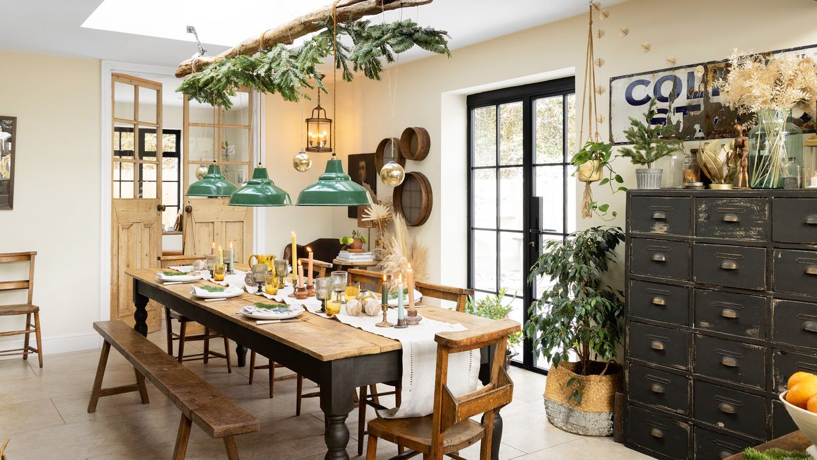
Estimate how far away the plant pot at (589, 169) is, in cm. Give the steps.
Endpoints: (576, 171), (602, 171)
Actual span ≈ 15.7 cm
Span in pixels = 602 - 576 = 26 px
Focal length ≈ 640 px
Distance = focal length × actual span / span in pixels = 640 × 15.7 / 26 = 386.5 cm
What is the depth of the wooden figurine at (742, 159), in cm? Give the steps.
Endpoints: (741, 124), (741, 187)
Actual span ≈ 32.0 cm
Span in pixels = 187 - 124 = 63 px
Distance = focal length × actual span / span in pixels = 640 × 32.0 / 63 = 325.1 cm
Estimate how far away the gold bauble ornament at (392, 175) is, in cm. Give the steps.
Endpoints: (392, 161), (392, 187)
Actual span ≈ 13.7 cm
Span in pixels = 187 - 161 = 26 px
Distance = focal length × actual span / span in pixels = 640 × 13.7 / 26 = 337.2 cm
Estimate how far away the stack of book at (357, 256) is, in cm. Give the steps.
Endpoints: (337, 256), (373, 258)
Actual span ≈ 34.8 cm
Span in pixels = √((373 - 337)² + (258 - 256)²) = 36 px
Distance = focal length × actual span / span in pixels = 640 × 34.8 / 36 = 618.7 cm
